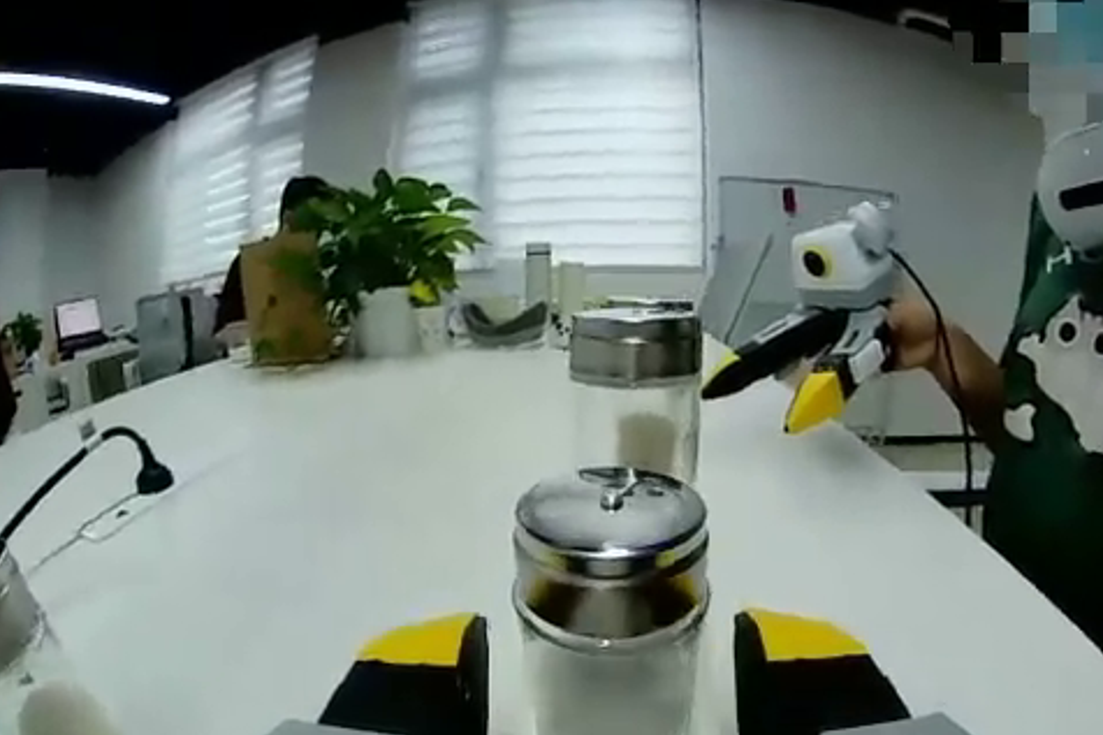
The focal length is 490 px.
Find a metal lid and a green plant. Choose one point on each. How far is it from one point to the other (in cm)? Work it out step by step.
Metal lid: pixel (624, 348), depth ≈ 17.8 cm
Green plant: pixel (402, 233), depth ≈ 77.8 cm
Difference in the image plane ≈ 47.9 cm
Depth difference = 77.8 − 17.8 = 60.0 cm
Total distance = √(difference in the image plane² + depth difference²) = √(47.9² + 60.0²) = 76.8 cm
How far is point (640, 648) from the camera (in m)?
0.093
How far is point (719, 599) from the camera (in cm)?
20.3
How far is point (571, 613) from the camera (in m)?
0.092
